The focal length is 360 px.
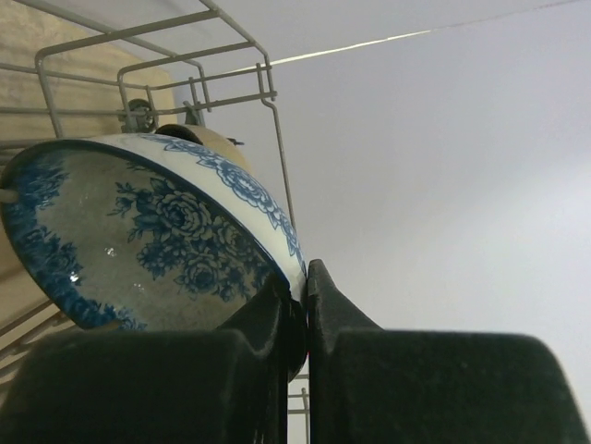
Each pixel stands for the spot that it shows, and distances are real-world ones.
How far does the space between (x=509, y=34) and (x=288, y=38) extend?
0.305 metres

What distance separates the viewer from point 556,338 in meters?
0.541

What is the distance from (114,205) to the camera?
6.06 inches

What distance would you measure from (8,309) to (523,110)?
606mm

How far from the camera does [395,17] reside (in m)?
0.460

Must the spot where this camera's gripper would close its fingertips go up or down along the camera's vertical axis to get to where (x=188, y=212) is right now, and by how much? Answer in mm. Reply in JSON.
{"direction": "up", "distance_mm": 22}

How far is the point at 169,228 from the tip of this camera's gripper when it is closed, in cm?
6.1

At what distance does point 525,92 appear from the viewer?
0.499 metres

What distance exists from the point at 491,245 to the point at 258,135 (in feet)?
1.267

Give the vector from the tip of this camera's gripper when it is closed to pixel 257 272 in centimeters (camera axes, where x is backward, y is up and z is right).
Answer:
(-0.6, -0.3, -1.8)

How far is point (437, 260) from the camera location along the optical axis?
546 millimetres

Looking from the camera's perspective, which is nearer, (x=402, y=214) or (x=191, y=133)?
(x=191, y=133)

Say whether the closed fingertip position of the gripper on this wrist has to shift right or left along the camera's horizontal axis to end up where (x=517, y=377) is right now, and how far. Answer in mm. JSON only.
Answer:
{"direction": "right", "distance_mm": 20}

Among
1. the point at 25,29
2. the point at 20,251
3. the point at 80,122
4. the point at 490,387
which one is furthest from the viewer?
the point at 80,122

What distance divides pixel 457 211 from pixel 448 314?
0.159 meters

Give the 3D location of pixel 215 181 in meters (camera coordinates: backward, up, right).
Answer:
(-0.107, 0.013, -0.026)

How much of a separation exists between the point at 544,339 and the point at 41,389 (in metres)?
0.664

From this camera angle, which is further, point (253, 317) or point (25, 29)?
point (25, 29)

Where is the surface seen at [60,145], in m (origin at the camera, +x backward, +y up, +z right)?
(-0.111, 0.025, -0.075)

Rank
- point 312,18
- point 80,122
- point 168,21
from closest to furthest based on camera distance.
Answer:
point 168,21 < point 80,122 < point 312,18

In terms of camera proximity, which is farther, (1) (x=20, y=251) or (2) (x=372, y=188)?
(2) (x=372, y=188)

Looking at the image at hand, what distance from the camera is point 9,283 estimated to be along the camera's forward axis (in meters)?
0.225

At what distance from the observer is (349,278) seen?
1.858ft

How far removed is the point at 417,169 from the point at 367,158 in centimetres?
7.5

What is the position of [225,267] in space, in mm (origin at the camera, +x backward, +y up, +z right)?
(-163, -18, -34)

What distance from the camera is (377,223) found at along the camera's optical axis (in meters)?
0.549

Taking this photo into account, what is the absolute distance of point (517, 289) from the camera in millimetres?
537
